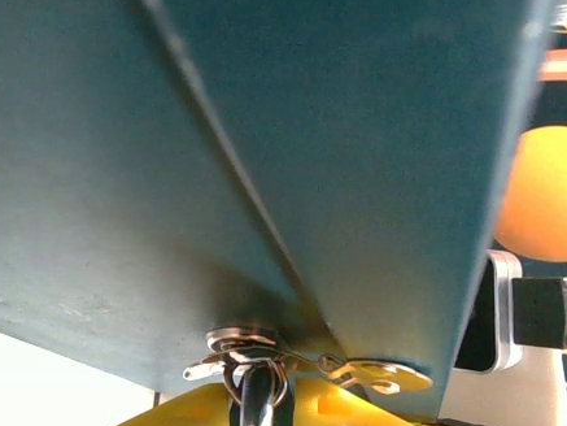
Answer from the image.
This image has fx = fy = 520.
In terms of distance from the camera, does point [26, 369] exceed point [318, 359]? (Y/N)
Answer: Y
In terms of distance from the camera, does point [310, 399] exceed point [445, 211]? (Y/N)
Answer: Y
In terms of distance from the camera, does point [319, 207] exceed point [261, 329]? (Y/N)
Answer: N
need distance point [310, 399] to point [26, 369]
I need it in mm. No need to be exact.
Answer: 71
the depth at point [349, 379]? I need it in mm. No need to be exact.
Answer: 91
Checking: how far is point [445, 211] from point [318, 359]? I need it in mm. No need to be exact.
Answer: 49
